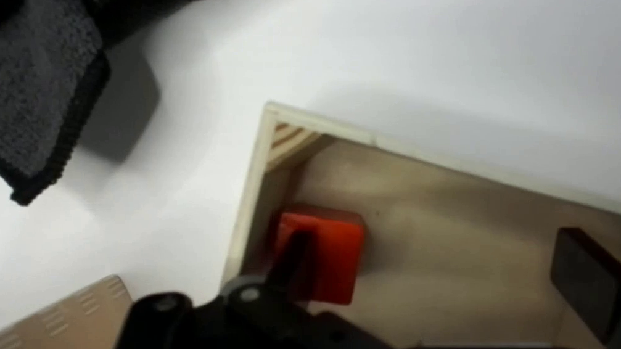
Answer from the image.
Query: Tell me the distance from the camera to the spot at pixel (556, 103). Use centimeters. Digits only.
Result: 17.7
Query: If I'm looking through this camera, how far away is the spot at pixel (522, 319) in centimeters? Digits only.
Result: 18.2
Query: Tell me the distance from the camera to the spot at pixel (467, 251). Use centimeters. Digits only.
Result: 18.3
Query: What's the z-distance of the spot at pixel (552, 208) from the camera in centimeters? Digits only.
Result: 17.7
